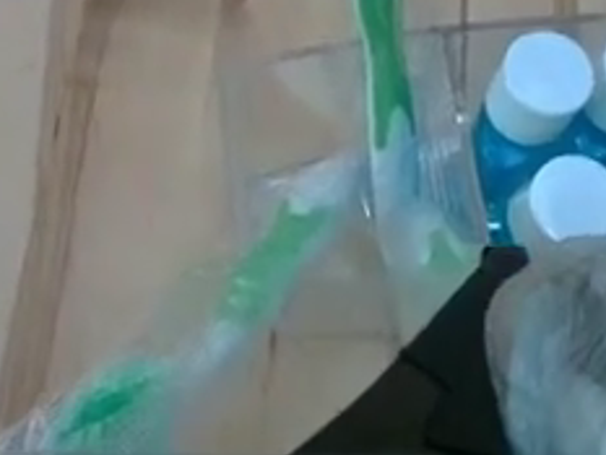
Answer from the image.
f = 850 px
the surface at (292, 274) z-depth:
0.273 meters
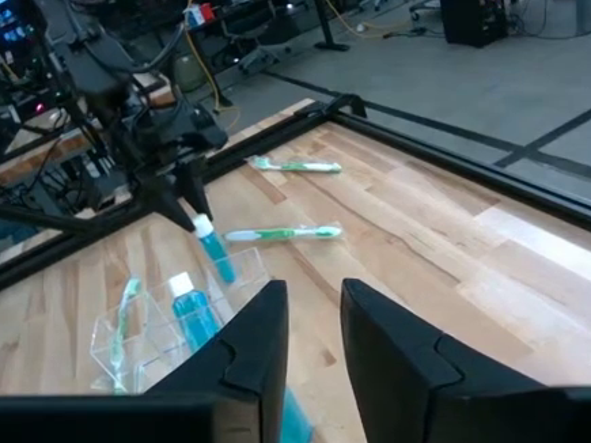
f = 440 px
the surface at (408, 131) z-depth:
2.634 meters
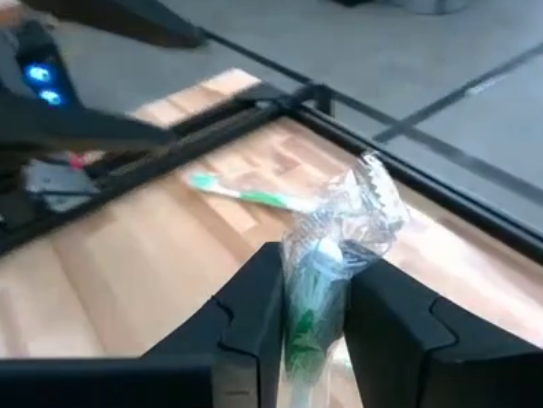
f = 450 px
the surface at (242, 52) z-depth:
2.787 meters
